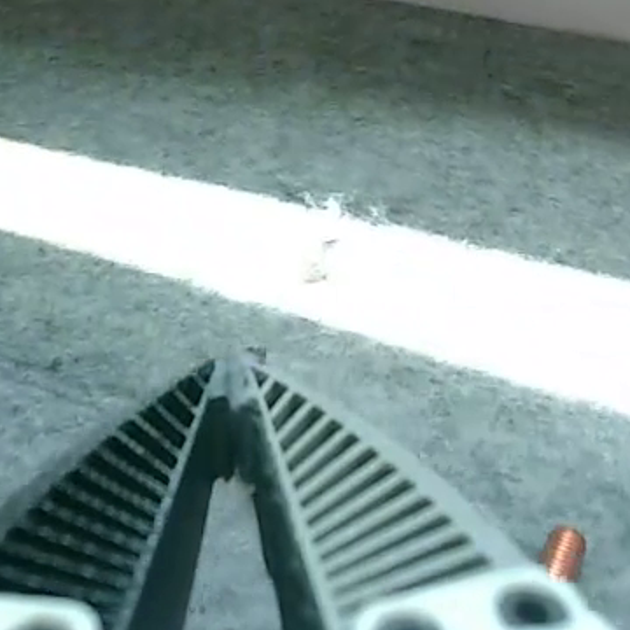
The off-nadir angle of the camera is 42°.
